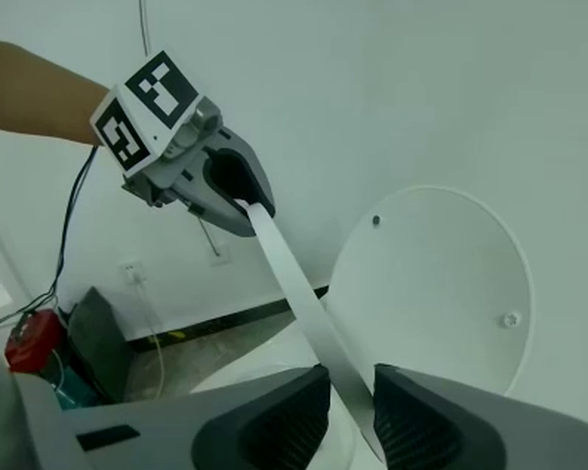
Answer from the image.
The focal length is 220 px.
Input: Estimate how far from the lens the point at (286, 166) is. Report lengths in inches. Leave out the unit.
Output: 32.4
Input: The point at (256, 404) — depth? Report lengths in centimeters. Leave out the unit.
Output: 6.4
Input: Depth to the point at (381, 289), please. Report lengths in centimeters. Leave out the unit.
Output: 34.6
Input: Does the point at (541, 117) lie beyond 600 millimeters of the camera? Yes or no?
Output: No.
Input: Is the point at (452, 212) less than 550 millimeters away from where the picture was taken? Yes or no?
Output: Yes.
